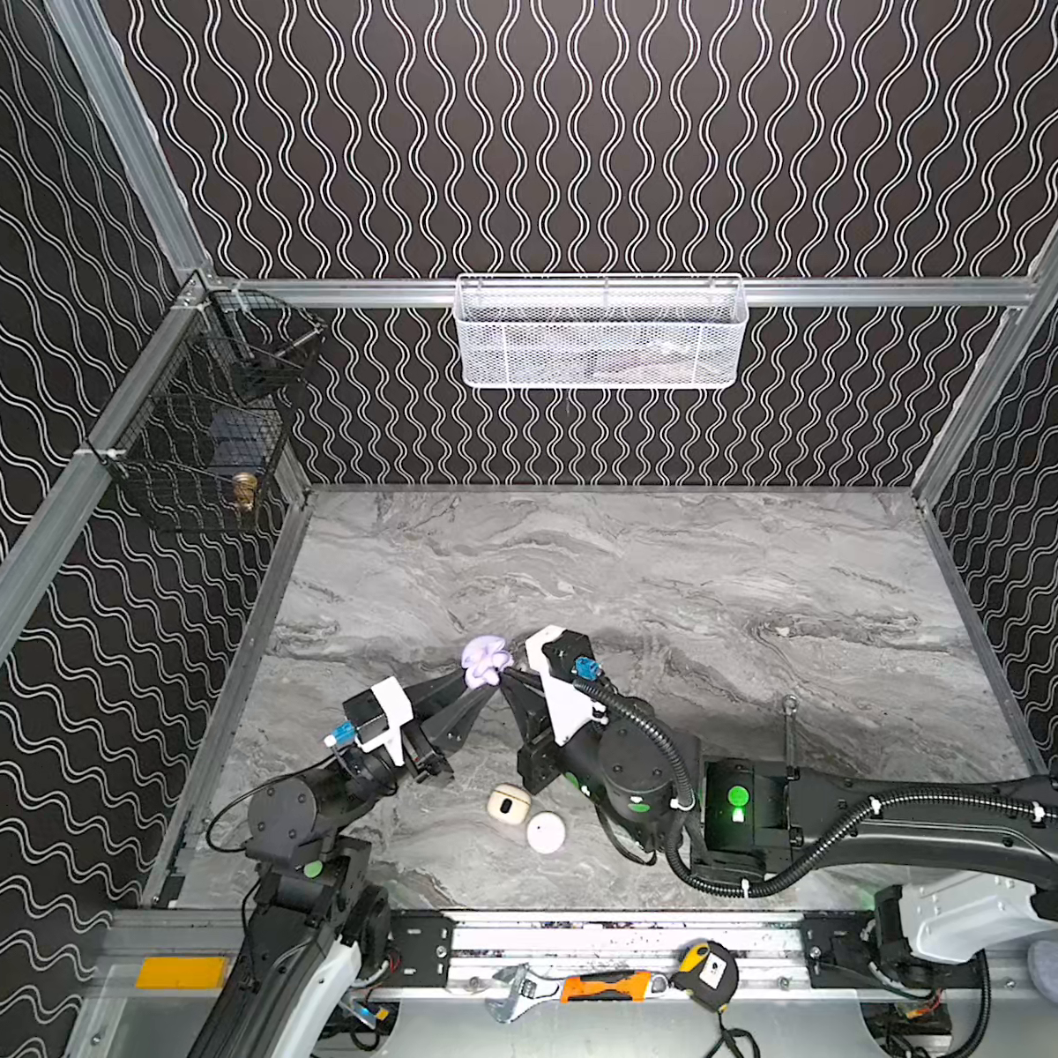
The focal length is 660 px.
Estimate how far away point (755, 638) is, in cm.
103.7
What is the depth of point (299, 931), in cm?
54.7
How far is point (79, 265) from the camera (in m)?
0.721
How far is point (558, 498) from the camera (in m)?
1.228
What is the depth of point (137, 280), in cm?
82.4
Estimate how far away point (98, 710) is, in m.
0.755
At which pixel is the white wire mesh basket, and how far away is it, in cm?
(613, 331), 103.9 cm
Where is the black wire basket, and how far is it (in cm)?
(205, 446), 97.7 cm
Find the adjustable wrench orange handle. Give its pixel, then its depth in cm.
(583, 986), 73.0 cm
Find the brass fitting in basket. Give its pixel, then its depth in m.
(244, 482), 0.833 m
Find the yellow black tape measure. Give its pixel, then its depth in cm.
(709, 975), 72.0 cm
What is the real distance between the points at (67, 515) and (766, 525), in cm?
99.4
